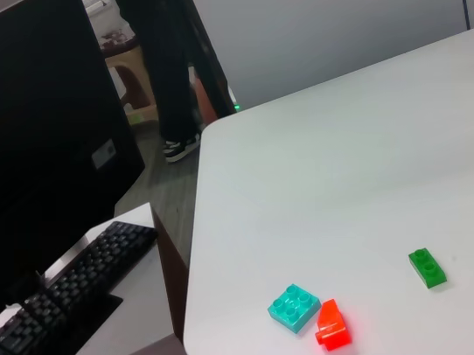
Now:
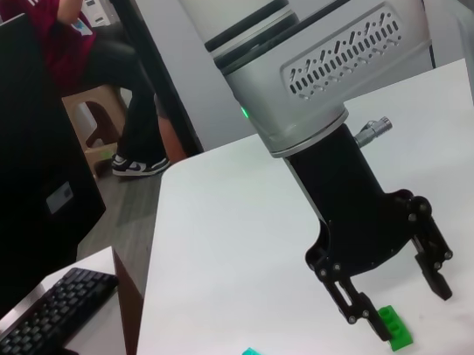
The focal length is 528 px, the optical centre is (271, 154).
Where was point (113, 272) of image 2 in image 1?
[152, 225]
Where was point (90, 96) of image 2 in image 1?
[120, 61]
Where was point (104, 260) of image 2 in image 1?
[143, 215]
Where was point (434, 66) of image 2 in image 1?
[468, 28]
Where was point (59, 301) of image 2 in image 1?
[102, 251]
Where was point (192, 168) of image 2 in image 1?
[230, 126]
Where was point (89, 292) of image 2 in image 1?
[131, 243]
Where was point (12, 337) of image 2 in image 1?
[60, 283]
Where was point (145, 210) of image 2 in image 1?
[175, 173]
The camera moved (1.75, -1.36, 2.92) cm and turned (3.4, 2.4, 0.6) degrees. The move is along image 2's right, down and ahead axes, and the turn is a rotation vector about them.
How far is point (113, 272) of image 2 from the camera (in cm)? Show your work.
In image 1: (152, 225)
Lens distortion: small
Without the rotation = (152, 225) rotated by (-3.4, -2.4, -0.6) degrees = (128, 260)
Shift in x = 128 - 113 = 15 px
Pixels from centre = 128 - 271 = -143 px
Depth = (focal length × move right - pixels from centre × move ahead) / shift = (528 × 1.75 - (-143) × 2.92) / 15 = (924 - (-417.56)) / 15 = 1341.56 / 15 = 89.4 cm
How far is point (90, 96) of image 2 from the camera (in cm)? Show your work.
In image 1: (120, 61)
Lens distortion: small
Without the rotation = (120, 61) rotated by (-3.4, -2.4, -0.6) degrees = (96, 94)
Shift in x = 96 - 90 = 6 px, too small to triangulate
Depth ≈ 232.2 cm
